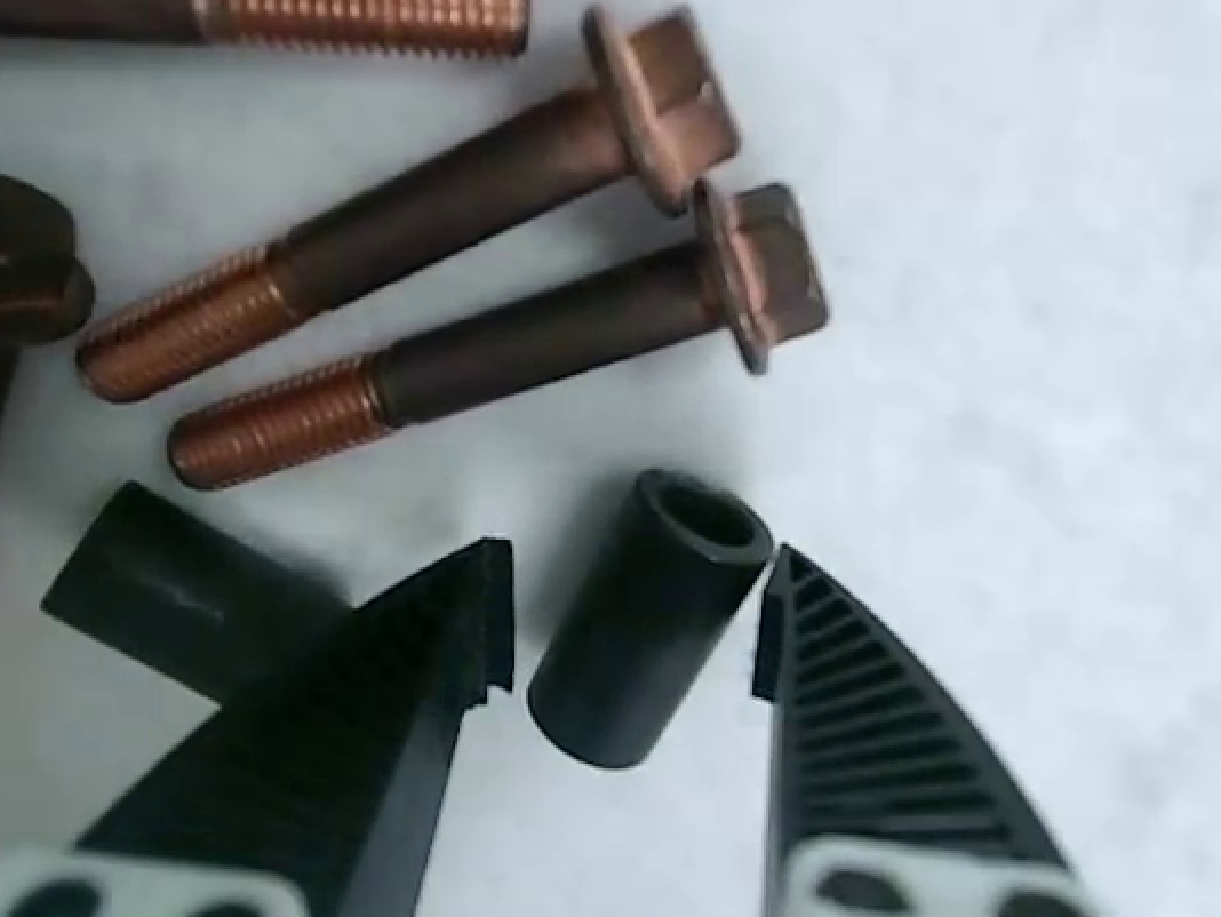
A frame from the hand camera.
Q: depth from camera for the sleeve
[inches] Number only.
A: 4
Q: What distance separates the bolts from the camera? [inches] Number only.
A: 4
